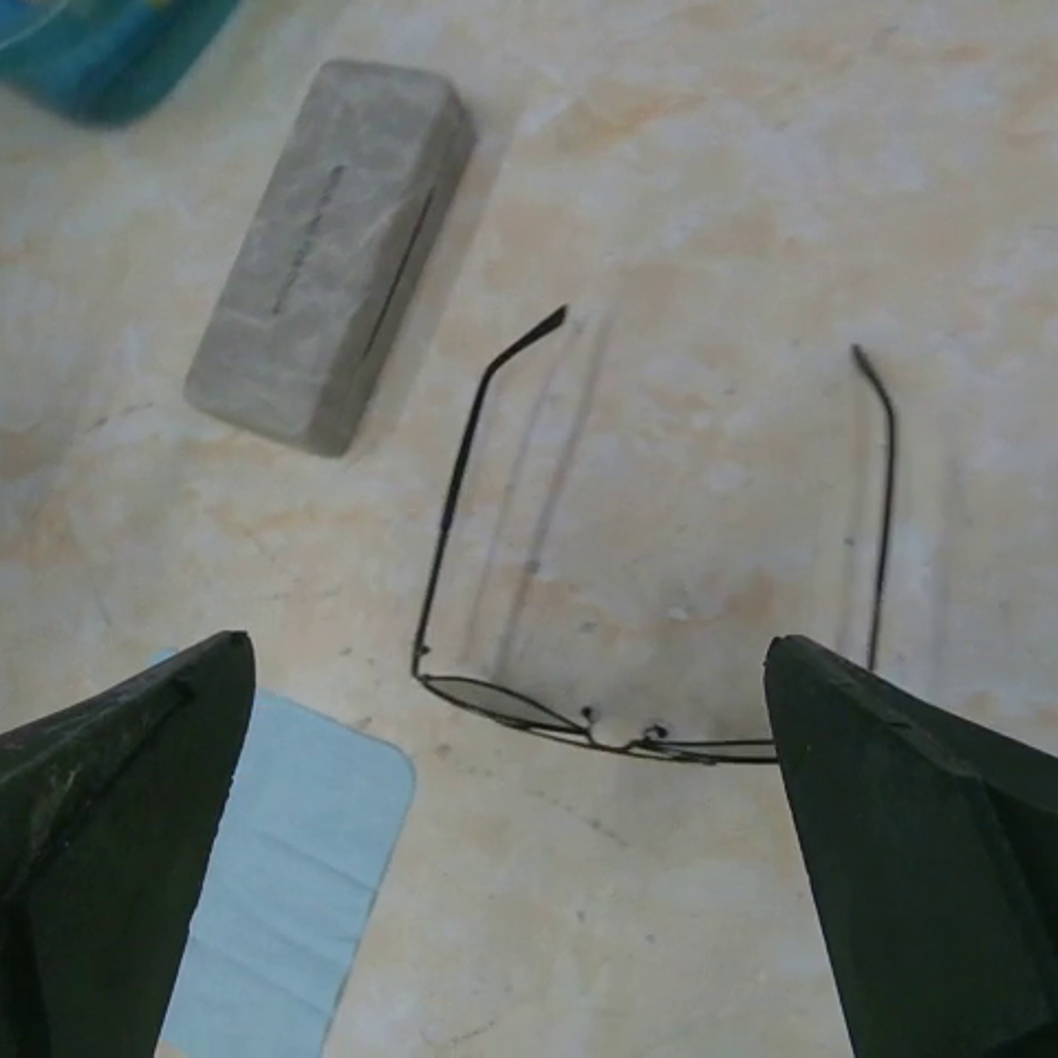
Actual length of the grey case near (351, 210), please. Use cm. 16.0 centimeters
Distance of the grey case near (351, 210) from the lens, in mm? 340 millimeters
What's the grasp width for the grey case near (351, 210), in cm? 7.0 centimeters
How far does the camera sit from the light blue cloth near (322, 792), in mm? 332 millimeters
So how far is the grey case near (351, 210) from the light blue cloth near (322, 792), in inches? 9.0 inches
